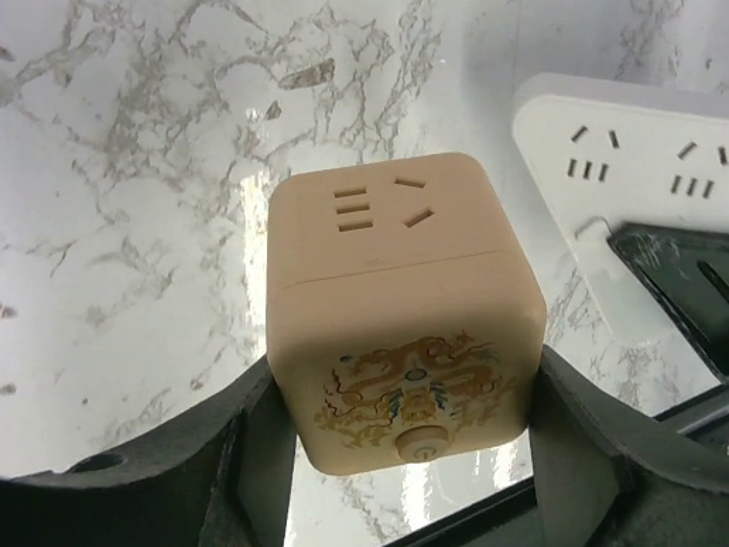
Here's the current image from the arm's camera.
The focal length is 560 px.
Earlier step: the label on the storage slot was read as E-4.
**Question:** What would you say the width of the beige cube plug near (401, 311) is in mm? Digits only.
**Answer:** 53

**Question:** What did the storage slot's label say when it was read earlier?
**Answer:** E-4

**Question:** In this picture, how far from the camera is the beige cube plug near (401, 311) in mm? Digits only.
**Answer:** 103

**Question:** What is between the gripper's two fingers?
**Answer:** A beige cube-shaped socket

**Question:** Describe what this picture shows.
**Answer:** A dark gripper holds a beige cube socket with a dragon design over a marble-patterned surface, with a white power strip and a black object at the right.

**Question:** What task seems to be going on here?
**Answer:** The gripper is grasping a cube-shaped power socket to move it.

